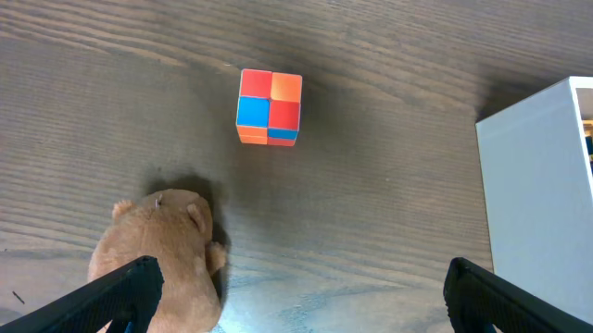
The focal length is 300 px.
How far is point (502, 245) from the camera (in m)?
0.272
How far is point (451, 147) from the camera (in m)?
0.307
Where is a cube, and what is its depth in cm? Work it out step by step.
Pixel: (269, 107)
Edge pixels: (238, 105), (299, 111)
Apparent span = sqrt((299 - 238)^2 + (111 - 105)^2) = 61 px
True span: about 4.8 cm
Depth = focal length * true span / apparent span = 300 * 4.8 / 61 = 23.6 cm
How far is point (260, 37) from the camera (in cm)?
30.7
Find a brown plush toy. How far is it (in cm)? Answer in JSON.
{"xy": [161, 228], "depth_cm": 19.1}
